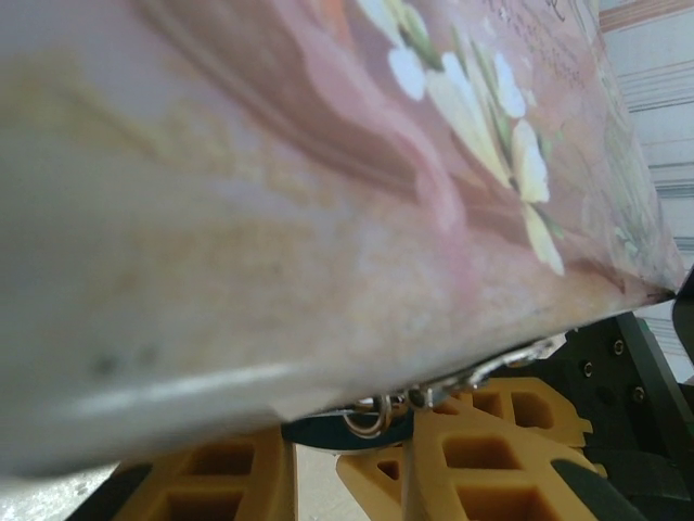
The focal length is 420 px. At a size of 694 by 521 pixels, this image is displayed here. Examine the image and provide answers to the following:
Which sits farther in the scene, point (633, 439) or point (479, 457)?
point (633, 439)

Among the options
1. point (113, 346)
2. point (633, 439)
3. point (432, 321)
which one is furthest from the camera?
point (633, 439)

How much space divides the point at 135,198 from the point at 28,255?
0.010 meters

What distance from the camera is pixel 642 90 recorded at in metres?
0.538

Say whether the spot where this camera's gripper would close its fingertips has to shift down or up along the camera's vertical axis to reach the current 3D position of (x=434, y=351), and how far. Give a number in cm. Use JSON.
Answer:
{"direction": "up", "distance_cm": 2.1}

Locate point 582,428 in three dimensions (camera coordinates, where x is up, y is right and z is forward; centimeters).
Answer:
(-4.5, 6.4, 11.1)

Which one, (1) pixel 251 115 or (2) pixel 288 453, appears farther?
(2) pixel 288 453

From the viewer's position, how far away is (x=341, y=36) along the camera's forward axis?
2.35 inches

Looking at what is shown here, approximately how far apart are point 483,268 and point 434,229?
0.012 m

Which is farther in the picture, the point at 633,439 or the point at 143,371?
the point at 633,439

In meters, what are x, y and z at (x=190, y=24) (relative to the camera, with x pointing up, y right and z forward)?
(0.025, -0.017, 0.046)

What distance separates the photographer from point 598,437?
0.365 feet

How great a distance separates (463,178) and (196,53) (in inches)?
1.82

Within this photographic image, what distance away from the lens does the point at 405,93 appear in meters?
0.067

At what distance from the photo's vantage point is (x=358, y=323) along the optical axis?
5.4cm

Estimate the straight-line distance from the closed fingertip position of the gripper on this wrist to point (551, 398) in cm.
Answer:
6.0

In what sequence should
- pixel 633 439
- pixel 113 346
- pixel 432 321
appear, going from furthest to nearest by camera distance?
pixel 633 439 → pixel 432 321 → pixel 113 346

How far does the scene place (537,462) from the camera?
2.44 inches

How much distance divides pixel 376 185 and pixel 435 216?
1.2cm

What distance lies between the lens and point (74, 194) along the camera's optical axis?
3.9cm

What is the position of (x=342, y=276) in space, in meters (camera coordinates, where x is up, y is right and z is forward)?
(-0.002, 0.000, 0.054)

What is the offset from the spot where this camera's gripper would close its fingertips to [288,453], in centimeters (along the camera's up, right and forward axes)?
(0.1, -1.0, -2.1)

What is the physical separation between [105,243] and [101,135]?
0.011m

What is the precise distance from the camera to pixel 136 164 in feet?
0.139

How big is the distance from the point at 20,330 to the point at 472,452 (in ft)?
0.209

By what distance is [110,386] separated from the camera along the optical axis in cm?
3.9

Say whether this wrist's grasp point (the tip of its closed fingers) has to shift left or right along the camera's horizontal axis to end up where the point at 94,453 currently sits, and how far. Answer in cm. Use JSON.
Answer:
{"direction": "left", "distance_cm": 2.4}
